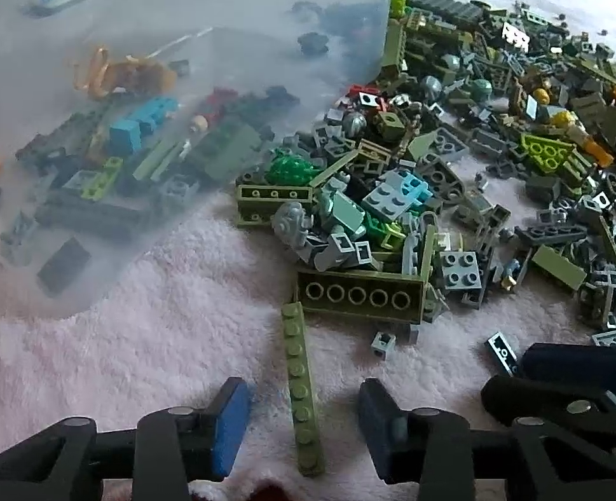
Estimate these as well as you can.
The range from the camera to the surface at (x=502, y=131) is 25.3 cm.
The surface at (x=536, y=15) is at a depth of 37.2 cm.
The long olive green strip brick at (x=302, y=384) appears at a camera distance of 15.3 cm.
